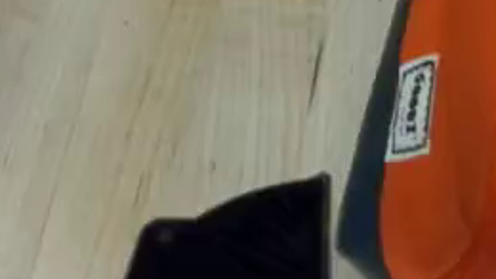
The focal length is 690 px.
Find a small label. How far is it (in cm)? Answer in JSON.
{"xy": [414, 106], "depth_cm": 23.5}
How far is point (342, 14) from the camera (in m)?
0.301
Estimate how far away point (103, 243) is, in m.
0.263
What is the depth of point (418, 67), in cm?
24.1
